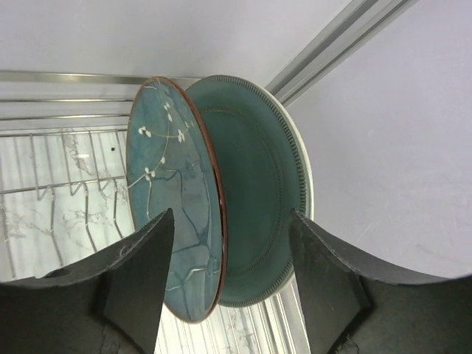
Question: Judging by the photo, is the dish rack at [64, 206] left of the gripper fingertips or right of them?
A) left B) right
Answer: A)

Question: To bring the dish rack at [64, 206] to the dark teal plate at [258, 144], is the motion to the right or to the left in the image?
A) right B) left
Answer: A)

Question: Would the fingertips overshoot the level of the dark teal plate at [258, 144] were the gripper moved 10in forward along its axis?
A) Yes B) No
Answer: A)

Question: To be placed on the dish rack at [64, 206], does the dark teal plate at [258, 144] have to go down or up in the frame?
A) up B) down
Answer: B)

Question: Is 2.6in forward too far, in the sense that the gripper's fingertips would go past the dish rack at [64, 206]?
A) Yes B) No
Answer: B)

